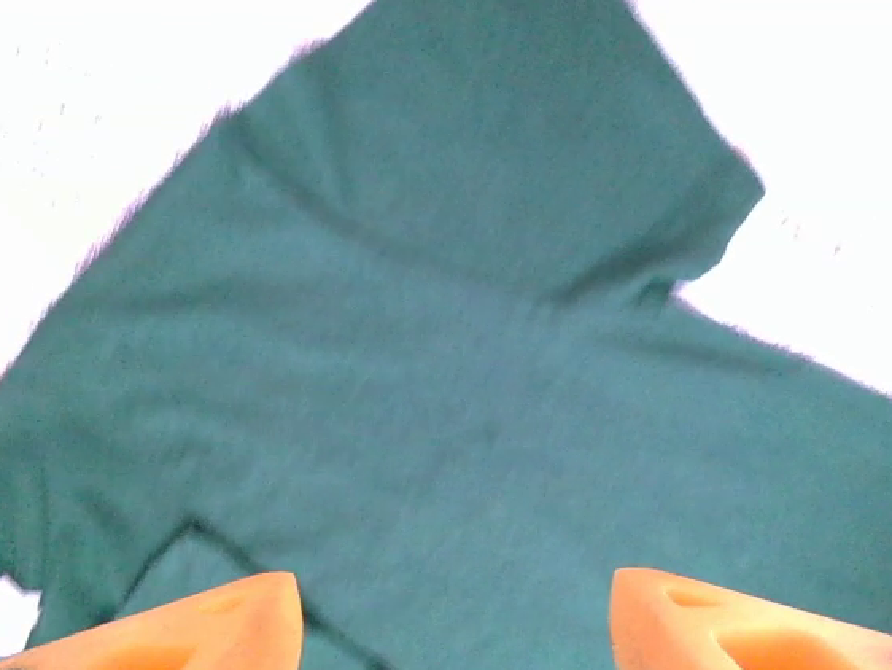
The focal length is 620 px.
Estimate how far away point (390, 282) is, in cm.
28.3
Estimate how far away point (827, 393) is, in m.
0.328
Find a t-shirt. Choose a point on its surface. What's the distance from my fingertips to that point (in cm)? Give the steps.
Where the fingertips would meet: at (457, 597), depth ≈ 9.4 cm
T-shirt: at (457, 354), depth ≈ 29.1 cm
Forward = object depth − fingertip depth = 29.1 − 9.4 = 19.7 cm
Right of the fingertips ≈ 0.3 cm
Down from the fingertips ≈ -4.2 cm
Distance = √(forward² + right² + down²) = √(19.7² + 0.3² + (-4.2)²) = 20.1 cm
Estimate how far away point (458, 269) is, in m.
0.288
